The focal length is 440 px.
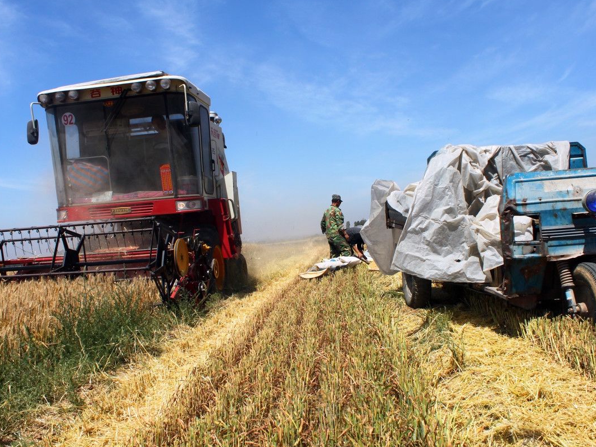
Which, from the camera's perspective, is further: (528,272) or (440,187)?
(440,187)

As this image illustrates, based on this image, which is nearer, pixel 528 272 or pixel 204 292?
pixel 528 272

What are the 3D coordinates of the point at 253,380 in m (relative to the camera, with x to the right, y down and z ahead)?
(-0.34, 1.18, 3.33)

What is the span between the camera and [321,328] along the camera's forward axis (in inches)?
187

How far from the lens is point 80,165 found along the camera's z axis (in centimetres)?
717

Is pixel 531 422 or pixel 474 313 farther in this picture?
pixel 474 313

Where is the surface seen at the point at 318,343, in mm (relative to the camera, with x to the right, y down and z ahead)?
(190, 1103, 4046)

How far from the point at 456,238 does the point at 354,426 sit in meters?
2.59

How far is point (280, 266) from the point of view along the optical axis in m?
13.5

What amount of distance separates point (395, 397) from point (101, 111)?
6.47m

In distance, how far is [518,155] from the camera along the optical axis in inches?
202

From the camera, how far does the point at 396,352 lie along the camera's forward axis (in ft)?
11.3

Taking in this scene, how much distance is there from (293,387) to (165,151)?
521 centimetres

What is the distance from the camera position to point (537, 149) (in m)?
5.14

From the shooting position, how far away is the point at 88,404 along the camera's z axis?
3342 millimetres

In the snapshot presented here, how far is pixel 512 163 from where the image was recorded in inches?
203

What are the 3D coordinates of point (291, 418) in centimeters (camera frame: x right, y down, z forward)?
(-3, 110, 249)

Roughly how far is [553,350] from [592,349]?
353mm

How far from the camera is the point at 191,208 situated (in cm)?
693

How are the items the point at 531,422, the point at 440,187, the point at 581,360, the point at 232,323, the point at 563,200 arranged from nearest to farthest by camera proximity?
the point at 531,422
the point at 581,360
the point at 563,200
the point at 440,187
the point at 232,323

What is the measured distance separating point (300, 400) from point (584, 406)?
1627mm

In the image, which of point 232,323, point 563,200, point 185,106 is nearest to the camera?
point 563,200

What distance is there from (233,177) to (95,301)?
496cm
